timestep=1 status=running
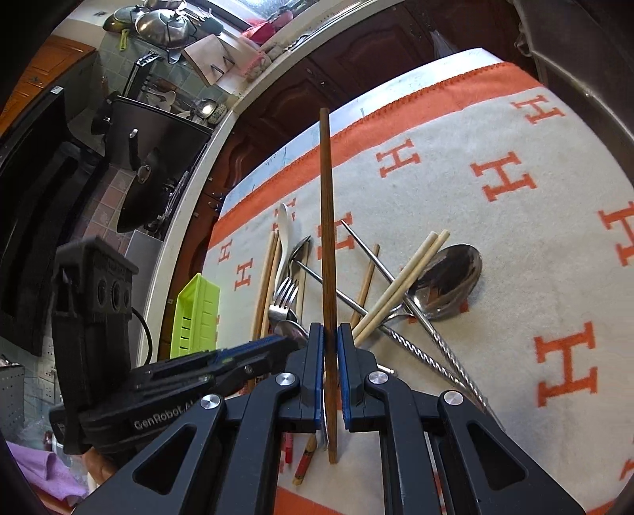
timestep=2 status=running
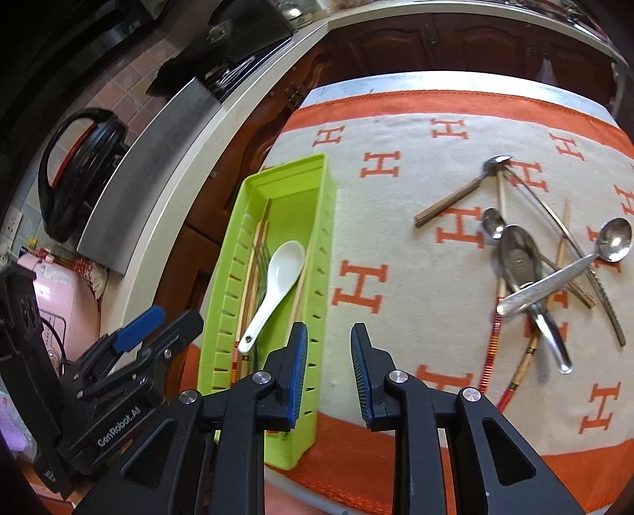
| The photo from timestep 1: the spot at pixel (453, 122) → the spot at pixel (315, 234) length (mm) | 199 |
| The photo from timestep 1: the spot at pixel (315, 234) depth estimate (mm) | 271 |
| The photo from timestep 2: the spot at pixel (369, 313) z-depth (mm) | 207 |
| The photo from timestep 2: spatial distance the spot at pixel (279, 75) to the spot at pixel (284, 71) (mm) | 26 |
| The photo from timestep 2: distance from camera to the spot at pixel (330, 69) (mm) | 582 |
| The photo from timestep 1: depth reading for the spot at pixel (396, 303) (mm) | 167 |
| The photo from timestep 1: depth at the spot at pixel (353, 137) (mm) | 293 |
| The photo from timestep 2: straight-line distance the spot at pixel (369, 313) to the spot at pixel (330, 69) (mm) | 778 |
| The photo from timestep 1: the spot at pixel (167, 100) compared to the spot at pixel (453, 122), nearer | spot at pixel (453, 122) |
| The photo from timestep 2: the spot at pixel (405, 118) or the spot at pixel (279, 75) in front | spot at pixel (405, 118) |
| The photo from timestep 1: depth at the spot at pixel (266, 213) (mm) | 371 |
